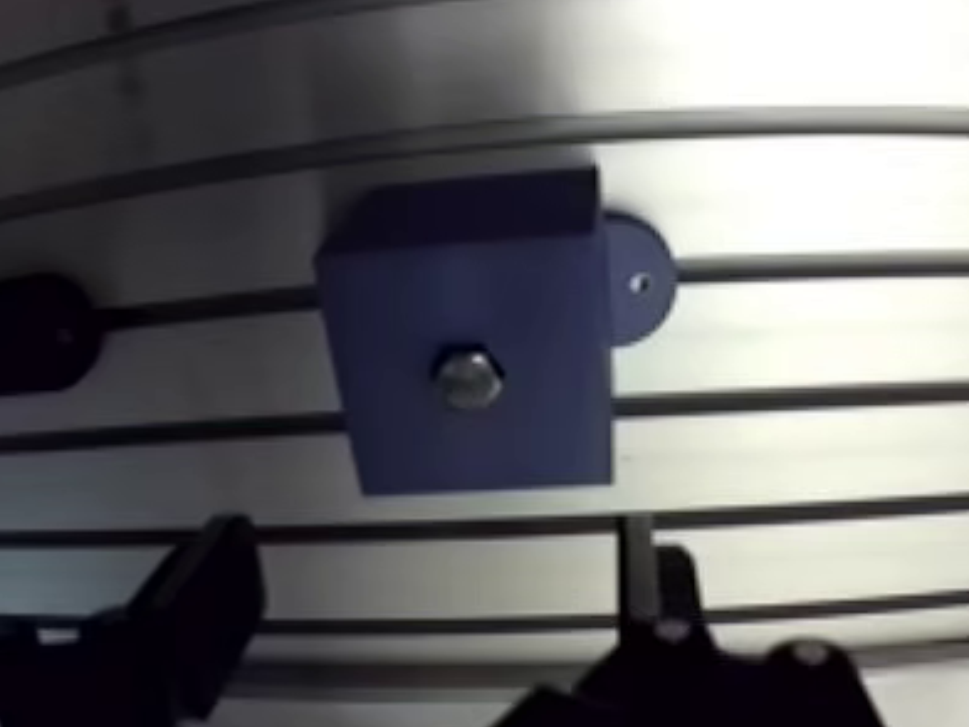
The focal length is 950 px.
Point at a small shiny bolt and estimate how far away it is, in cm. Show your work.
Position in the image: (468, 372)
Edges: (436, 379), (503, 379)
Span in pixels = 503 - 436 = 67 px
Actual span ~ 1.8 cm
Distance = focal length * actual span / span in pixels = 950 * 1.8 / 67 = 25.5 cm
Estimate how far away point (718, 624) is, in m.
0.389
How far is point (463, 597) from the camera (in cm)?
38.3
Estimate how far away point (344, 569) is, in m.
0.378
